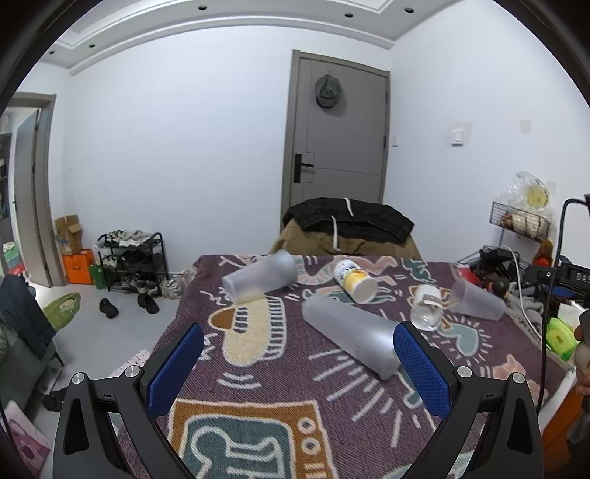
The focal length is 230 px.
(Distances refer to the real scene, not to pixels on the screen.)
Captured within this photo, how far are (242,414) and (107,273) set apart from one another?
6.991ft

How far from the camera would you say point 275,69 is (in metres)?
1.343

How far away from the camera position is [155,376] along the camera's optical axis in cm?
6.2

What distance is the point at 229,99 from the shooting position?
1393 mm

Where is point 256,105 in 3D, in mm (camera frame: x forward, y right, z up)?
(1450, -313, 1155)

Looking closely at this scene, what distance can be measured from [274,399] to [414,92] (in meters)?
1.909

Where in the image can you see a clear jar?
(426, 309)

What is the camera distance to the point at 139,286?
5.111 ft

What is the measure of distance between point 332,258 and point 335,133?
142.2 cm

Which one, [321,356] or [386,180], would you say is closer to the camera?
[321,356]

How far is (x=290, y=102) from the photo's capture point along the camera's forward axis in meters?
1.465

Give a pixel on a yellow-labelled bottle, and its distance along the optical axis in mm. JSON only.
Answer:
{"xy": [354, 282], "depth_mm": 462}

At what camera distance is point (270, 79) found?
1.373 meters

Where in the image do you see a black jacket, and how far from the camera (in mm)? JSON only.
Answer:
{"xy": [346, 220], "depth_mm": 825}

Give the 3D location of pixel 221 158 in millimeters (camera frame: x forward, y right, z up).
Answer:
(1568, -581, 752)

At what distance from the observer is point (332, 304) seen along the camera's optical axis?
14.36 inches

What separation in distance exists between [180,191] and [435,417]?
1.937 metres

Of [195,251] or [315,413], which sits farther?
[195,251]

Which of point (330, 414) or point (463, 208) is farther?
point (463, 208)

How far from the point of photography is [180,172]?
60.81 inches
